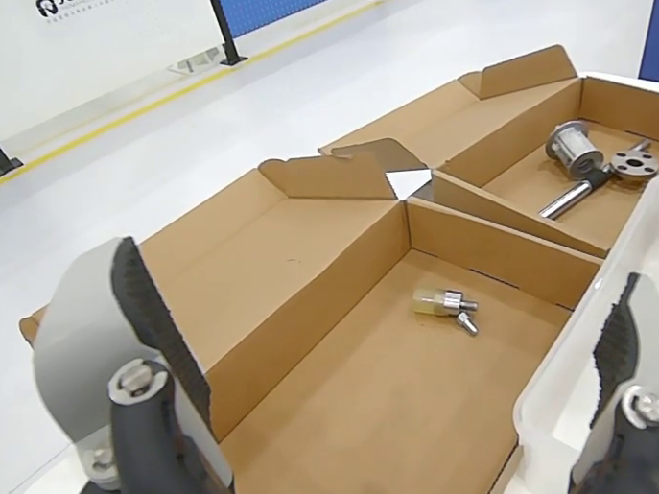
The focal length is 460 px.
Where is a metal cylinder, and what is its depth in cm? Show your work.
Pixel: (569, 144)
Opposite edges: (558, 127), (588, 176)
Span in pixels = √((588 - 558)² + (176 - 127)²) = 57 px
Physical span ≈ 7.4 cm
Distance from the camera = focal length · physical span / span in pixels = 460 · 7.4 / 57 = 59.7 cm
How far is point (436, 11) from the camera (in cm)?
317.7
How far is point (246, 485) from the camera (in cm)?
33.4
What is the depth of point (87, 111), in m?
2.481
